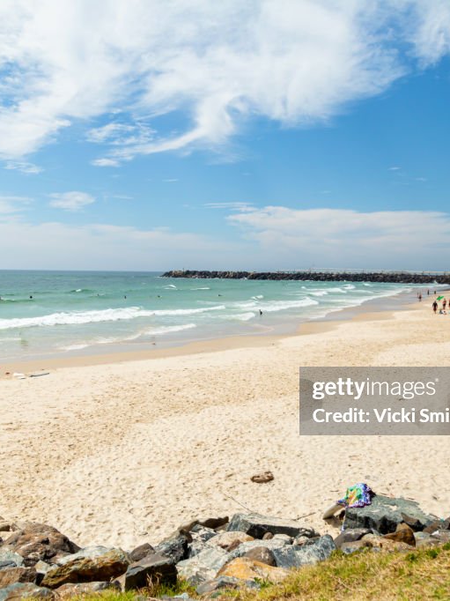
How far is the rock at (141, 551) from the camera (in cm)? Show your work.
Edges: (128, 558), (153, 546)
Physical size ≈ 38.1 cm
Size in pixels = √((153 − 128)² + (558 − 546)²) = 28 px
Focal length ≈ 440 px
Distance = focal length × physical size ÷ size in pixels = 440 × 38.1 ÷ 28 = 598.7 cm
